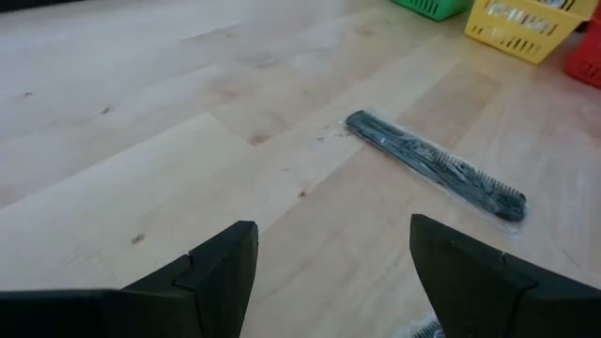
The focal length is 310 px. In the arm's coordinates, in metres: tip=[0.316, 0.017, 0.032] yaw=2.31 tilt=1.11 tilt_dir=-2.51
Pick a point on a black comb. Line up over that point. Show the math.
Black comb: at (434, 163)
Where the gripper would land: (306, 274)
Error right in the image ≈ 0.085 m
Error up in the image ≈ 0.080 m
Image right, in the arm's axes = (cos(yaw), sin(yaw)) = (cos(2.31), sin(2.31)) = (-0.674, 0.739)
Image up, in the arm's axes = (-sin(yaw), cos(yaw)) = (-0.739, -0.674)
Move = error right · image right + error up · image up = 0.085 · (-0.674, 0.739) + 0.080 · (-0.739, -0.674) = (-0.116, 0.009) m
Target = tip + move = (0.316, 0.017) + (-0.116, 0.009) = (0.200, 0.026) m
Distance to move = √((-0.116)² + 0.009²) = 0.116 m
Lined up already (within 0.02 m)? 0.116 ≥ 0.02, so no
